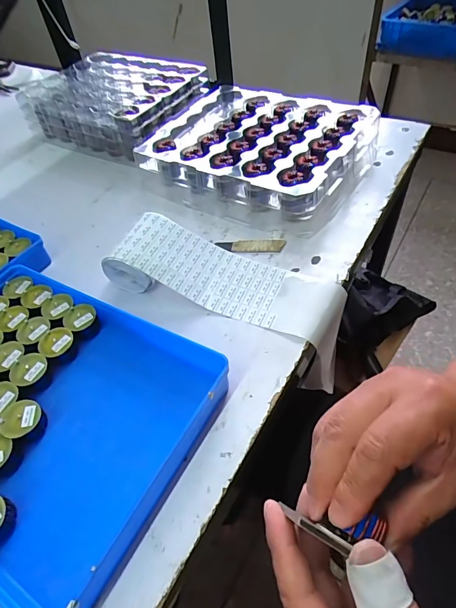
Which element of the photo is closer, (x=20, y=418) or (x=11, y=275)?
(x=20, y=418)

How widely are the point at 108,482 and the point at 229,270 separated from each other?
26.1 centimetres

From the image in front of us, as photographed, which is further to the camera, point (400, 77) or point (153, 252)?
point (400, 77)

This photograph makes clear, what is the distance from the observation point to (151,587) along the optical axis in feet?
0.892

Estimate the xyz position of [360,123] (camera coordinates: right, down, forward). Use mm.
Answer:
(196, -266, 555)

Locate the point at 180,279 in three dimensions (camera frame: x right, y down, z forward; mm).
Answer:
(-56, -29, 441)

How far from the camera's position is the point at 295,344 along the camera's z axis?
1.285 ft

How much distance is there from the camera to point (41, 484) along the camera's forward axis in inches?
12.74

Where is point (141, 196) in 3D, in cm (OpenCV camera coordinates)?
(-14.0, -17.4, 61.0)

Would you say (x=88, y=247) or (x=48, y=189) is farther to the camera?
(x=48, y=189)

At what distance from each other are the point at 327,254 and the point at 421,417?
11.50 inches

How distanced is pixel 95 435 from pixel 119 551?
10.0 cm

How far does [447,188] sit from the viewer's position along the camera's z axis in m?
1.696

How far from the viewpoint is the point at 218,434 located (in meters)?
0.339

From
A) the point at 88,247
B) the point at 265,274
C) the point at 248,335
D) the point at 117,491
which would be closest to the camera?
the point at 117,491

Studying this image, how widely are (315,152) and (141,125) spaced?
1.019 feet

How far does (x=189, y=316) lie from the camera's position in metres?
0.436

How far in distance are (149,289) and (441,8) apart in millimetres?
1608

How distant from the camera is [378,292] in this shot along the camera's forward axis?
2.581 feet

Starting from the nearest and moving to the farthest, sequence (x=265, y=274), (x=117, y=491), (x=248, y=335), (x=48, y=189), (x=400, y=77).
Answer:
(x=117, y=491) < (x=248, y=335) < (x=265, y=274) < (x=48, y=189) < (x=400, y=77)

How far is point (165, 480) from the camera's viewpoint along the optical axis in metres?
0.321

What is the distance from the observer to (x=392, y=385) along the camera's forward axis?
225 millimetres

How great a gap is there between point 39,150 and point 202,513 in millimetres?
724
